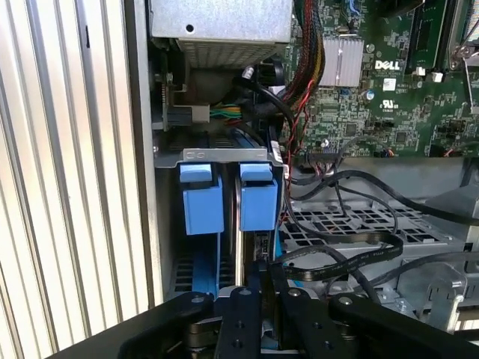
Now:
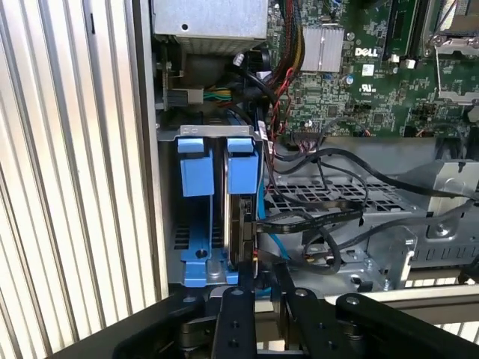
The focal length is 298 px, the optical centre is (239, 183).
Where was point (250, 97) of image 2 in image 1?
[262, 115]
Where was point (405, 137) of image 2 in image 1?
[430, 157]
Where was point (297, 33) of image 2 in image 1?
[317, 41]
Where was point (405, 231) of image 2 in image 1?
[449, 270]
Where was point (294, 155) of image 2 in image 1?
[309, 179]
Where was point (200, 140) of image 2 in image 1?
[208, 166]
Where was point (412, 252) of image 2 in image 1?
[461, 297]
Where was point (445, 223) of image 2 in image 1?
out of view
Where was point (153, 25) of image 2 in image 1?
[150, 25]
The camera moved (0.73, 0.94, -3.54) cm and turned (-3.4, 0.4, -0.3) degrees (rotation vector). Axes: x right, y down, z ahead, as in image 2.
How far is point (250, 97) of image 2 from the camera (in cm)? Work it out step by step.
In image 1: (262, 115)
Lens distortion: small
With the camera's turn undone = (262, 115) rotated by (3.4, -0.4, 0.3) degrees = (261, 96)
Disparity in x = 261 - 250 = 11 px
Pixels from centre = 261 - 239 = 22 px
Depth = (focal length · move right - pixels from centre · move ahead) / disparity = (298 · 0.73 - 22 · (-3.54)) / 11 = (217.54 - (-77.88)) / 11 = 295.42 / 11 = 26.9 cm
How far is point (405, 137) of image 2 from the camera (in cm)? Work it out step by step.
In image 1: (430, 157)
Lens distortion: small
With the camera's turn undone = (430, 157) rotated by (3.4, -0.4, 0.3) degrees = (429, 140)
Disparity in x = 429 - 405 = 24 px
Pixels from centre = 429 - 239 = 190 px
Depth = (focal length · move right - pixels from centre · move ahead) / disparity = (298 · 0.73 - 190 · (-3.54)) / 24 = (217.54 - (-672.6)) / 24 = 890.14 / 24 = 37.1 cm
